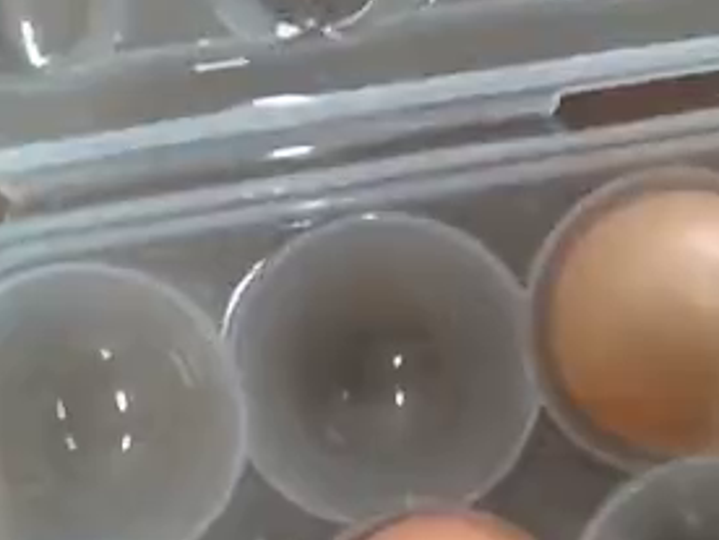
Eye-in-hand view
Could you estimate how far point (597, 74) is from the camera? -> Around 14.4 centimeters.
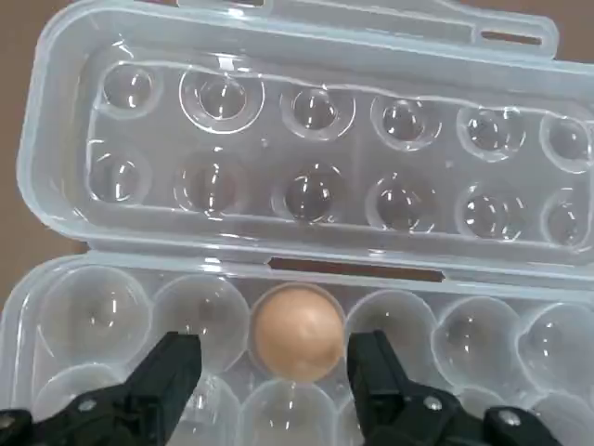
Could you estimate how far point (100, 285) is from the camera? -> Around 17.0 centimeters.
